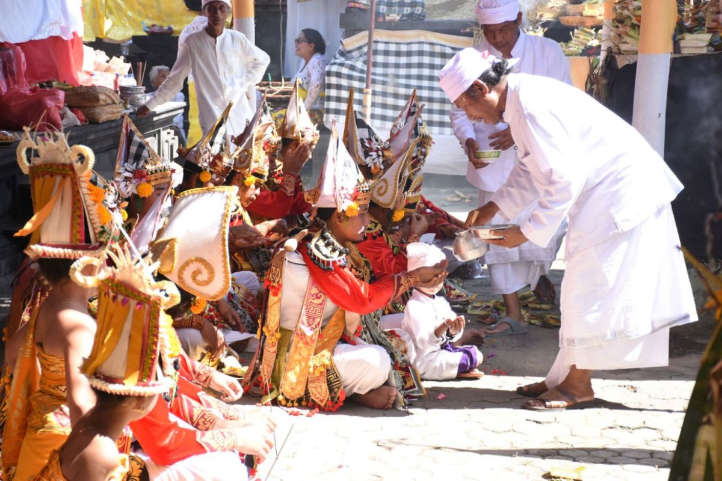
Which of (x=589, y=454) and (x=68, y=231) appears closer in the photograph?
(x=68, y=231)

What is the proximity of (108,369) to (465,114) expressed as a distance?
452cm

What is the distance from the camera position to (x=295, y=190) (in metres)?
6.13

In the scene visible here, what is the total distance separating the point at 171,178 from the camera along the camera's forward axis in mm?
4957

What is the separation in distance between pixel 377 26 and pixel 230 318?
8.53 meters

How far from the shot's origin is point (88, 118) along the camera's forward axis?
772 cm

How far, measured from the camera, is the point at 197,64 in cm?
827

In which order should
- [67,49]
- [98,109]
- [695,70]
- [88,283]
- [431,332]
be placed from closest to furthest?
[88,283], [431,332], [695,70], [98,109], [67,49]

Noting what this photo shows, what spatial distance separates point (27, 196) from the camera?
21.9 feet

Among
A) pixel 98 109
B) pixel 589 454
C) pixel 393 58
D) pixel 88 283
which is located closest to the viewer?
pixel 88 283

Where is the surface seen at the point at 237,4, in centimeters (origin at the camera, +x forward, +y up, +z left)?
(838, 236, 123)

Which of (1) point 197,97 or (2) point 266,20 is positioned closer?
(1) point 197,97

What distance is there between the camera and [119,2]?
14.2m

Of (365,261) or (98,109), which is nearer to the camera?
(365,261)

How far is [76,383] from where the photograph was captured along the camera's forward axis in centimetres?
250

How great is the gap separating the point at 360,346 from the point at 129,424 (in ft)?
5.85

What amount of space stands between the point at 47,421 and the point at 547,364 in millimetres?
3487

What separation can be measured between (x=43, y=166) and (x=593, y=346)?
298cm

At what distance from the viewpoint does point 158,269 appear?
3.21 m

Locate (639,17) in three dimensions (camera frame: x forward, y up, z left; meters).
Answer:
(6.28, 1.67, -2.09)

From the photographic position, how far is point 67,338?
264 centimetres

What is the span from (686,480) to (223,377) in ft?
7.44

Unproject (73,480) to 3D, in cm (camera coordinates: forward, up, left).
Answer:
(237, -68, 81)
